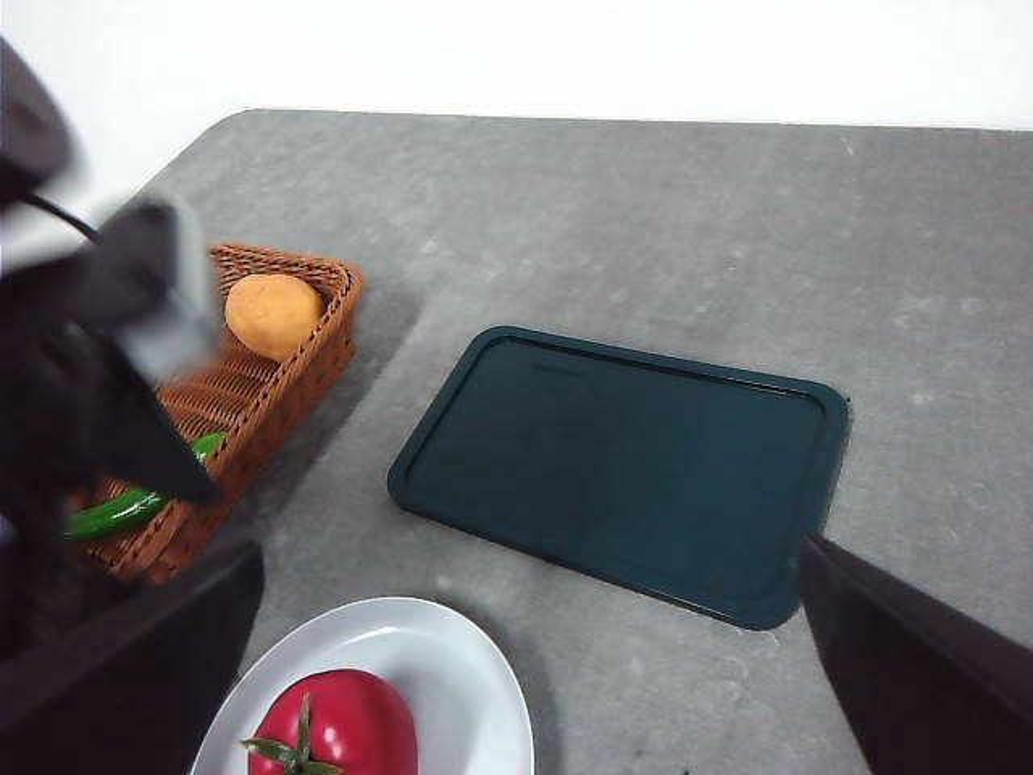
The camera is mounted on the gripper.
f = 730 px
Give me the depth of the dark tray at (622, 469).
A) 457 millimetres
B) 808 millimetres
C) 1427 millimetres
A)
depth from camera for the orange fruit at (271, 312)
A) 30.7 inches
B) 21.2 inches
B)
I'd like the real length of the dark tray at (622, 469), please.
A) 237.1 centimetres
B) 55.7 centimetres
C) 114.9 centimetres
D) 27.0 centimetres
D)
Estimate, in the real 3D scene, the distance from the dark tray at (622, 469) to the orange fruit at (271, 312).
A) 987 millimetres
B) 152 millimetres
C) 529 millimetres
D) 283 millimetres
D)
